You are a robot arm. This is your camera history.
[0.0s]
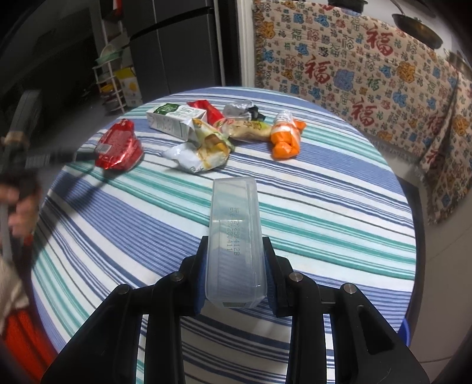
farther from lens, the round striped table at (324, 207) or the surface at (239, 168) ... The surface at (239, 168).
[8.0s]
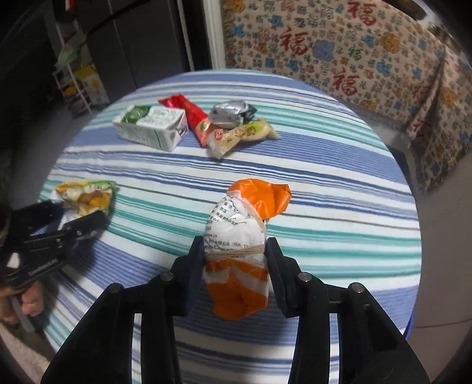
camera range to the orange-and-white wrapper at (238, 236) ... 10.6 cm.
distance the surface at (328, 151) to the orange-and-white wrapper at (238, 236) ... 18.6 cm.
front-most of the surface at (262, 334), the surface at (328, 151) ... The surface at (262, 334).
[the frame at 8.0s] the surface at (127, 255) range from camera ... 15.8 cm.
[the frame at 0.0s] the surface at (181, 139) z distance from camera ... 27.8 cm.
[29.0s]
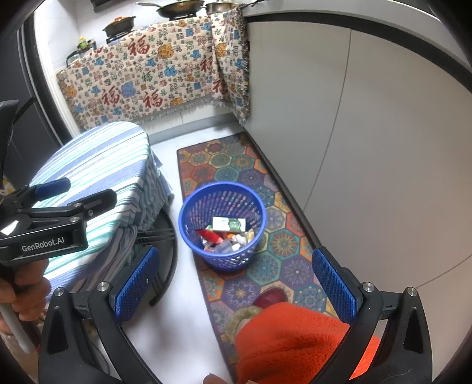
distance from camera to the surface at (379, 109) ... 22.2 cm.
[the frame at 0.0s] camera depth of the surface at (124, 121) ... 22.9 cm.
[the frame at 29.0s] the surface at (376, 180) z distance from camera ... 28.9 cm.
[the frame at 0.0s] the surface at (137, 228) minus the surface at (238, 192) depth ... 5.7 cm.
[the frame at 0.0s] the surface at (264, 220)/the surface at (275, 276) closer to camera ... The surface at (275, 276).
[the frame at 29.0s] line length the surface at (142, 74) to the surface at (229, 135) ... 70.4 cm.
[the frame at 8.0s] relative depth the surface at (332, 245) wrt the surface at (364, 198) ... -2.4 cm.
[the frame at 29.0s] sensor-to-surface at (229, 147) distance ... 111.5 cm.
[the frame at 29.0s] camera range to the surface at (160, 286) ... 65.4 cm.
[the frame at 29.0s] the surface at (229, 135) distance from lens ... 119.0 cm.
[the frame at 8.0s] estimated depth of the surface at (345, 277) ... 13.9 cm.
